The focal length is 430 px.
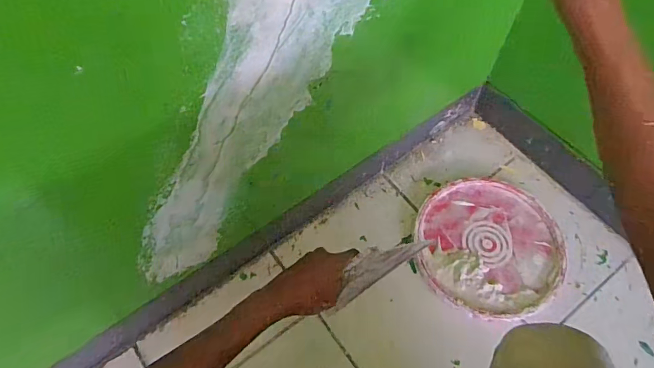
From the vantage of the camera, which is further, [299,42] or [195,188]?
[195,188]

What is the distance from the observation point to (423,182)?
0.929 metres

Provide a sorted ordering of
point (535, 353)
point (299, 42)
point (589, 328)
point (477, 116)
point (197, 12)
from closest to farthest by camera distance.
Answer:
point (197, 12), point (535, 353), point (299, 42), point (589, 328), point (477, 116)

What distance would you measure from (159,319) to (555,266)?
759 millimetres

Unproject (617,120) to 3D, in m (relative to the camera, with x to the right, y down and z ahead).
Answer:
(0.263, -0.057, 0.384)

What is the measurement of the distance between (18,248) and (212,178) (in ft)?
1.487

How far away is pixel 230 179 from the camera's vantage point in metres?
0.606

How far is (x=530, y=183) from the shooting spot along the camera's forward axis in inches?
36.36

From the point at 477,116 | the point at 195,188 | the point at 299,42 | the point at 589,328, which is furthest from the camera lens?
the point at 477,116

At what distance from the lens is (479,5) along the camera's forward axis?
0.852 metres

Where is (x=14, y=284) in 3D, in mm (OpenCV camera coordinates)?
(-570, 183, 776)

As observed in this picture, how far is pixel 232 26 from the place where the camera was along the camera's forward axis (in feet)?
1.351

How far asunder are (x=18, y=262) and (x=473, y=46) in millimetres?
973

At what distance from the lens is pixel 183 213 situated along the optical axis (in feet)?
1.947

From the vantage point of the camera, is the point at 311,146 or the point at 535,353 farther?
the point at 311,146

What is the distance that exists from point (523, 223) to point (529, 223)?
11 millimetres

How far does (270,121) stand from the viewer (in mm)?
561

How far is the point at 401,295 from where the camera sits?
0.812m

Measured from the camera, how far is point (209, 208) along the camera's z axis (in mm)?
626

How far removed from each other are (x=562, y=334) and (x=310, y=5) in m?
0.426

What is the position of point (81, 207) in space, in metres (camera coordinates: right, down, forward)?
(-0.511, 0.050, 0.887)

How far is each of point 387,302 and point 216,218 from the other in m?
0.367

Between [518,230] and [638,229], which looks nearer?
[638,229]
